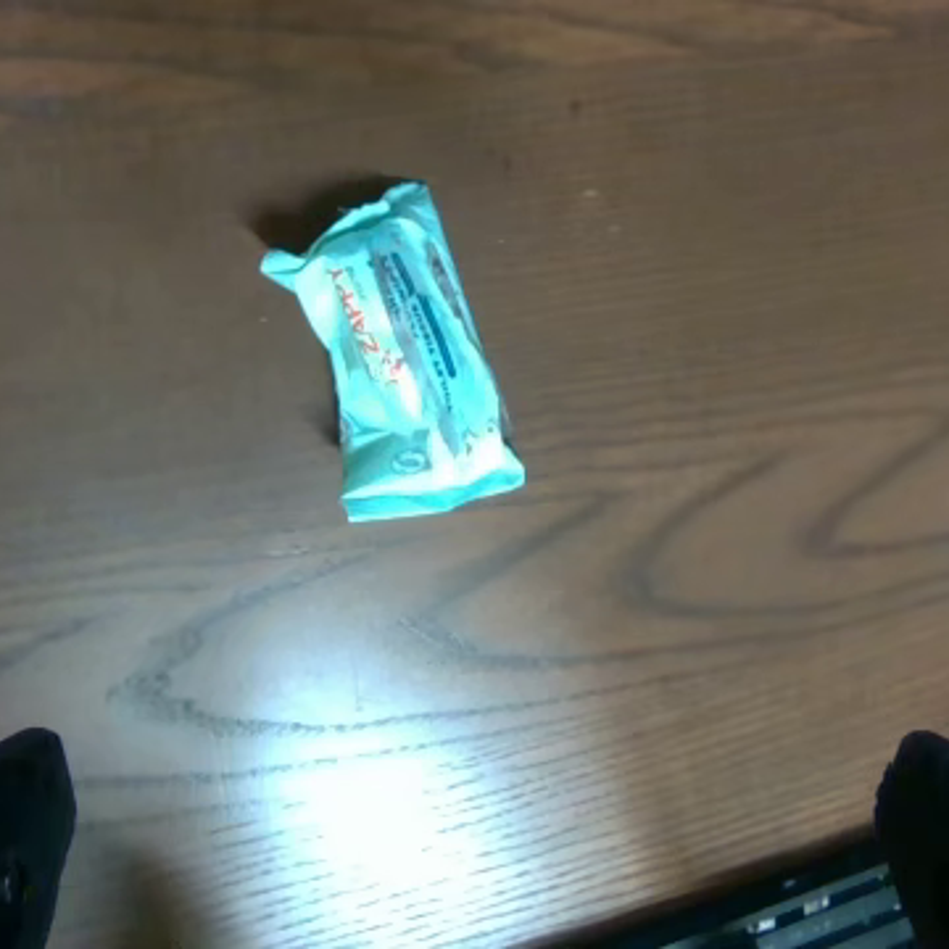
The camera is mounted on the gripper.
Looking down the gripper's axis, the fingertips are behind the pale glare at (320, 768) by 8 in.
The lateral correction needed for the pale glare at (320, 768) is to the left.
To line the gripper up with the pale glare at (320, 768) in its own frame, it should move 2 in left and 8 in down.
